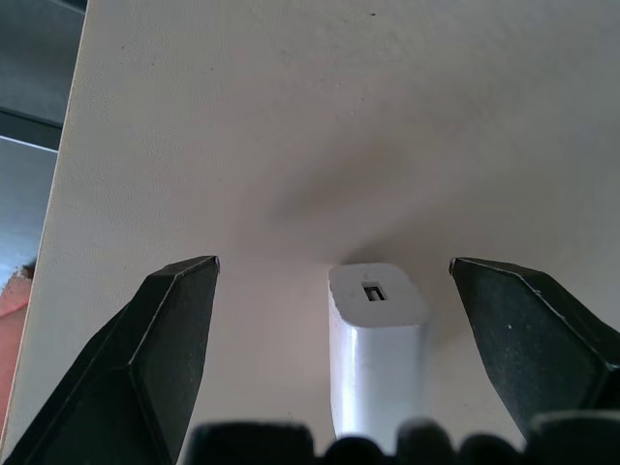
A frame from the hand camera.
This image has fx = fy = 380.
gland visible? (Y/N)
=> N
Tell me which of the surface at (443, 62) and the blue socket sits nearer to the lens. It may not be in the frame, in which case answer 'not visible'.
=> not visible
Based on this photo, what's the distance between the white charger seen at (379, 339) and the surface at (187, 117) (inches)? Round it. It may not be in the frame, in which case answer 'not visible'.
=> 3
